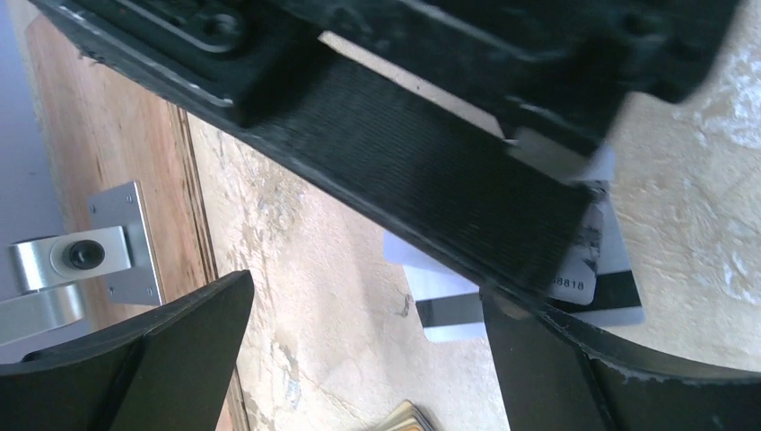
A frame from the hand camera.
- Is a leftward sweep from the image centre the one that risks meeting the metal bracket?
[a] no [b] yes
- [b]
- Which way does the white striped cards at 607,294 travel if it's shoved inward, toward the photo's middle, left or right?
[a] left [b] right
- [a]
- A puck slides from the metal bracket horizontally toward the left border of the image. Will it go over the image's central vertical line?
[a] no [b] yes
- [a]
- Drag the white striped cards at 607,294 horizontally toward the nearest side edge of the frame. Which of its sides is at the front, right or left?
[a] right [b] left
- [a]
